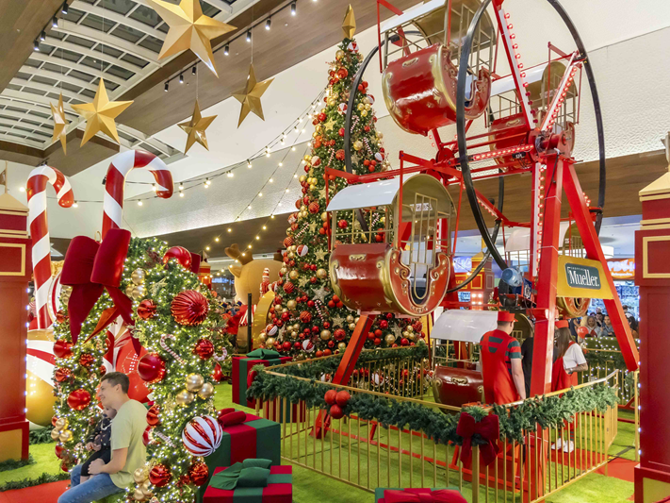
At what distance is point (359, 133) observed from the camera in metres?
7.41

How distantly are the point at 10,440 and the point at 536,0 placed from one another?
936 centimetres

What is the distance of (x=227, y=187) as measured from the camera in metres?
15.1

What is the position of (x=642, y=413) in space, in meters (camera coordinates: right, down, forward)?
(2.51, 1.32, 3.85)

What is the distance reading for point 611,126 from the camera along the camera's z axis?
287 inches

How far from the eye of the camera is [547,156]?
5.09 m

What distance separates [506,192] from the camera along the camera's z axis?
8.22m

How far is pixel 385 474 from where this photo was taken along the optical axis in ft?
15.1

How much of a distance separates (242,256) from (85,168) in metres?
9.36

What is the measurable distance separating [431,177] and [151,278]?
2.79 meters

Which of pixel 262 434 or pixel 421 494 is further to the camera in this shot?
pixel 262 434

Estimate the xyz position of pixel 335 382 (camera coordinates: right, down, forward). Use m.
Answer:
(0.01, 1.49, 5.41)

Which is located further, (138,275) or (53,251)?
(53,251)

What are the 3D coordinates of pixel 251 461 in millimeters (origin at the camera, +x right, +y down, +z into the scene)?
(-620, 1549, 3530)

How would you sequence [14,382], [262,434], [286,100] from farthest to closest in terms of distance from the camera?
[286,100] > [14,382] > [262,434]

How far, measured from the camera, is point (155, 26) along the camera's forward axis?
9964 mm

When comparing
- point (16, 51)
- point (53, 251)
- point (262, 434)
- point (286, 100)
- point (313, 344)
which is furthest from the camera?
point (53, 251)

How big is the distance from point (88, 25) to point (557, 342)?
35.1 ft

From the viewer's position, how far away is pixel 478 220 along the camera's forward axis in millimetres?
3854

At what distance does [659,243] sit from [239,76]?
9409 mm

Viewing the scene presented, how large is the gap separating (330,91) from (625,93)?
453 centimetres

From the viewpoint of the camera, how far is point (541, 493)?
3.98 meters

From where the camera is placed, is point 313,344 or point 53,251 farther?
point 53,251
